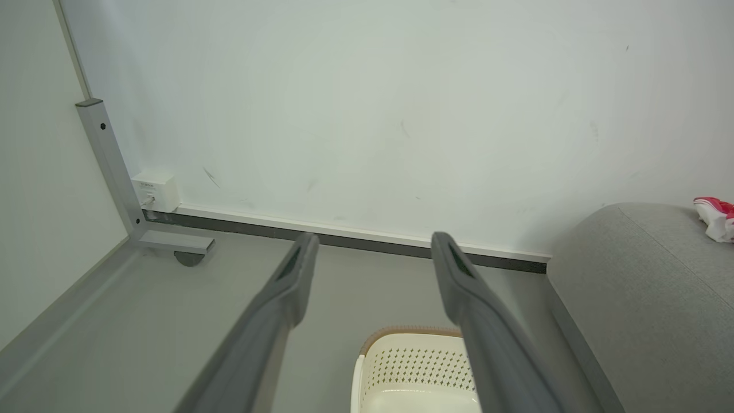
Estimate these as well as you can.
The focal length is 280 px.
Give me the range from the camera to the basket. Use cm. No need to be exact. Return JSON.
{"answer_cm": 52}
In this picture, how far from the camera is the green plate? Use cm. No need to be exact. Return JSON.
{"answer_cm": null}
